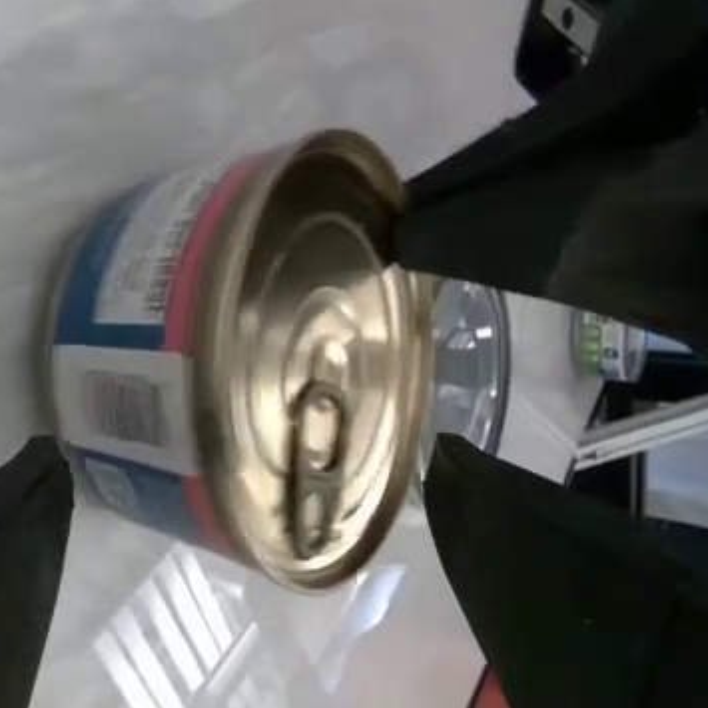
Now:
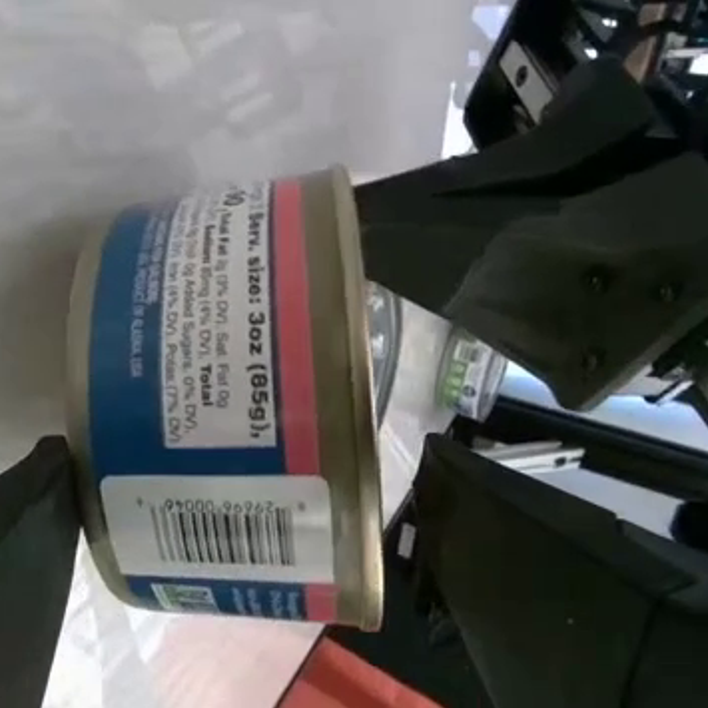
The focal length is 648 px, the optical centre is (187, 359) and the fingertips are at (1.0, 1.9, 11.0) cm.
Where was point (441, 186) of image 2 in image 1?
[502, 153]
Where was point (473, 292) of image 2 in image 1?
[572, 266]
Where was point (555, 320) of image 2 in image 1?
[677, 275]
